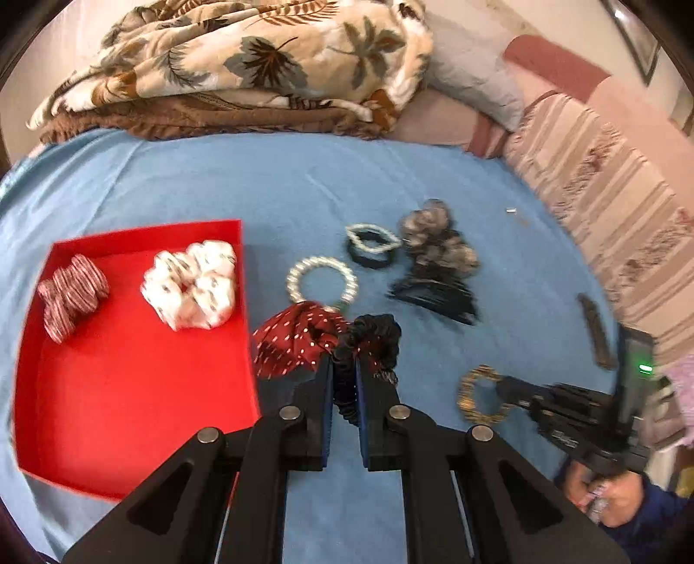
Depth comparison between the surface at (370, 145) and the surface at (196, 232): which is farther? the surface at (370, 145)
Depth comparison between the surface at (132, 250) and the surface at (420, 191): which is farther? the surface at (420, 191)
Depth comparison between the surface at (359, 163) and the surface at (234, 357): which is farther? the surface at (359, 163)
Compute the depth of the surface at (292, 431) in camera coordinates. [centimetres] roughly 7.4 cm
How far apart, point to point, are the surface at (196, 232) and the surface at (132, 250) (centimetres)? roughly 7.7 cm
